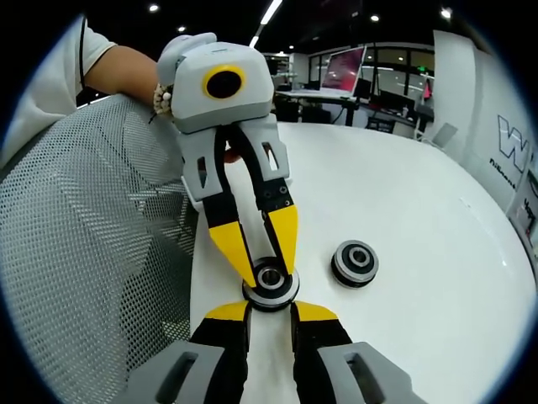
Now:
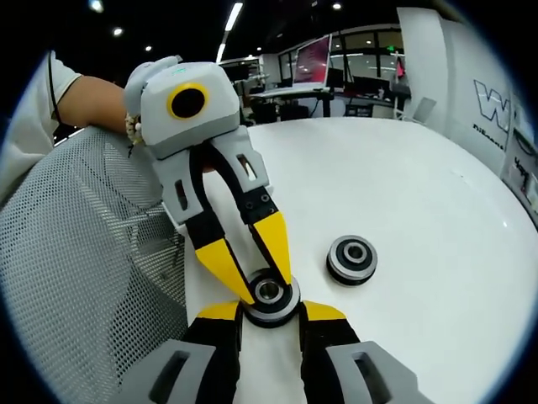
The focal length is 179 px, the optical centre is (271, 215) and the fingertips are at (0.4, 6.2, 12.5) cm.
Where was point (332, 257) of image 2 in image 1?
[337, 257]
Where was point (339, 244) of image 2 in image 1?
[345, 247]
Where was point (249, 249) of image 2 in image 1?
[257, 237]
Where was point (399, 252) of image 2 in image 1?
[399, 264]
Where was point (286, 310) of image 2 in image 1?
[283, 298]
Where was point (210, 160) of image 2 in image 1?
[235, 143]
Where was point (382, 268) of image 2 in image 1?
[381, 275]
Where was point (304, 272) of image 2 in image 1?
[308, 267]
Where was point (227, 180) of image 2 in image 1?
[249, 166]
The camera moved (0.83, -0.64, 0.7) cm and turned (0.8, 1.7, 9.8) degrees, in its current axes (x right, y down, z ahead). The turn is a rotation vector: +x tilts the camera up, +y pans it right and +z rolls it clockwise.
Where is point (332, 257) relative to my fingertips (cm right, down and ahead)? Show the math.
Same point in image 1: (337, 257)
Lens distortion: small
With the camera's turn undone = (337, 257) rotated by (-0.8, -1.7, -9.8) degrees = (338, 248)
Parallax in y = 248 - 257 = -9 px, too small to triangulate
Depth by eye ≈ 13.1 cm
Right of the camera ≈ 4.7 cm
Down from the camera ≈ 3.3 cm
From the fingertips = (right, down, depth) - fingertips = (4.7, 3.3, 13.1) - (0.4, 6.2, 12.5) = (4.3, -2.9, 0.6) cm
Between the fingers? no
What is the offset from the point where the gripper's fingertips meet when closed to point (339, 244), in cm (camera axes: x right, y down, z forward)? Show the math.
Same point in image 1: (345, 247)
Lens distortion: small
With the camera's turn undone = (345, 247) rotated by (-0.8, -1.7, -9.8) degrees = (344, 237)
Parallax in y = 237 - 244 = -7 px, too small to triangulate
Depth by eye ≈ 14.0 cm
Right of the camera ≈ 5.6 cm
Down from the camera ≈ 2.4 cm
From the fingertips = (right, down, depth) - fingertips = (5.6, 2.4, 14.0) - (0.4, 6.2, 12.5) = (5.2, -3.8, 1.5) cm
Between the fingers? no
